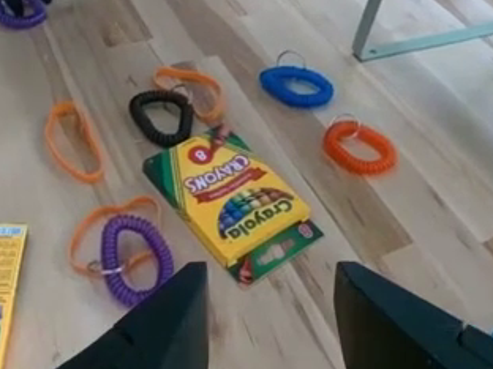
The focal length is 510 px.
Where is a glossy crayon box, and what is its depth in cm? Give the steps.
Pixel: (239, 205)
Endpoints: (186, 141), (285, 261)
Size in pixels = √((285 - 186)² + (261 - 141)²) = 156 px
Actual size ≈ 11.1 cm
Distance from the camera = focal length × actual size / size in pixels = 510 × 11.1 / 156 = 36.3 cm
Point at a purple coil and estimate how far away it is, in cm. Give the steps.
Pixel: (122, 223)
Endpoints: (104, 276), (160, 234)
Size in pixels = √((160 - 104)² + (276 - 234)²) = 70 px
Actual size ≈ 4.1 cm
Distance from the camera = focal length × actual size / size in pixels = 510 × 4.1 / 70 = 29.9 cm
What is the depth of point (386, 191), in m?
0.374
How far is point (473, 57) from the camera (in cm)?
49.1
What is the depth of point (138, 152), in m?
0.373
